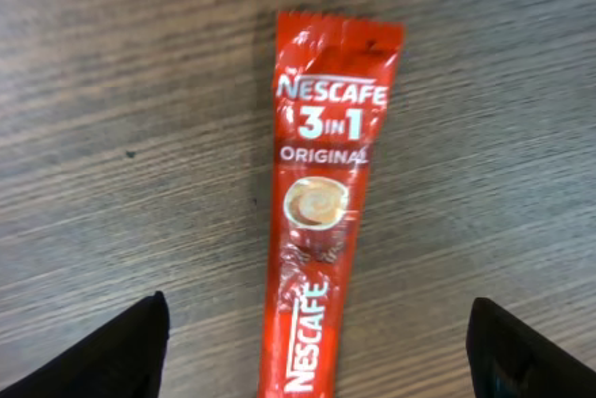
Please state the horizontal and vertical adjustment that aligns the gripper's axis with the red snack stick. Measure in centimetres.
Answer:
0.5 centimeters to the right, 4.7 centimeters up
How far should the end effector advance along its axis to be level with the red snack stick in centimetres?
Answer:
4.6 centimeters
